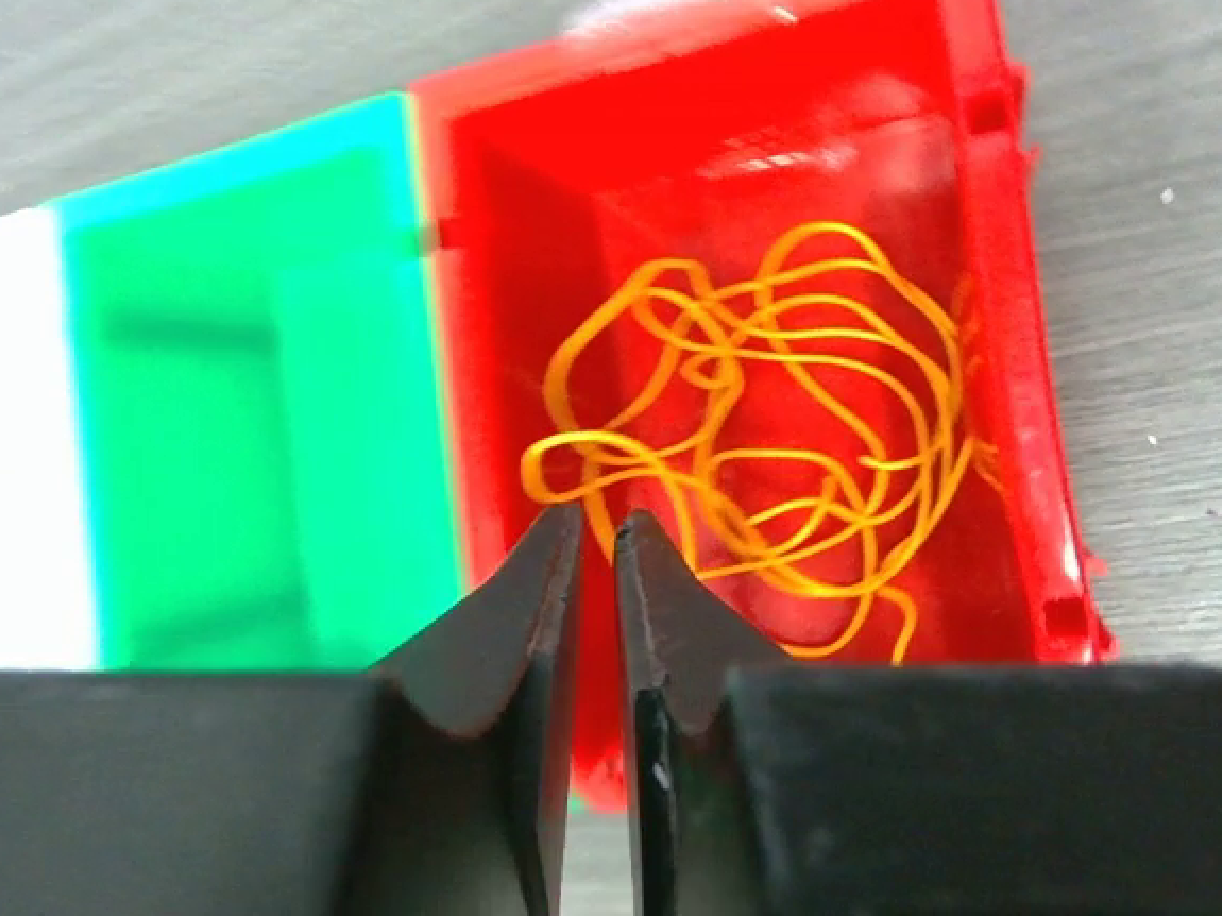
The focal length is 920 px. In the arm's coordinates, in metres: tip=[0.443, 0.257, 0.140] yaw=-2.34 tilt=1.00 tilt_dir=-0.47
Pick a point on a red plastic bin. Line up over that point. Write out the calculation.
Red plastic bin: at (800, 98)
Going straight down, the gripper lands at: (765, 505)
Error right in the picture ≈ 0.019 m
Error up in the picture ≈ 0.095 m
Picture right, in the arm's axes = (cos(yaw), sin(yaw)) = (cos(-2.34), sin(-2.34)) = (-0.696, -0.718)
Picture up, in the arm's axes = (-sin(yaw), cos(yaw)) = (0.718, -0.696)
Move = error right × picture right + error up × picture up = 0.019 × (-0.696, -0.718) + 0.095 × (0.718, -0.696) = (0.055, -0.080) m
Goal = tip + move = (0.443, 0.257) + (0.055, -0.080) = (0.498, 0.177) m
Distance to move = √(0.055² + (-0.080)²) = 0.097 m
Lined up before the move (within 0.02 m)? 0.097 ≥ 0.02, so no
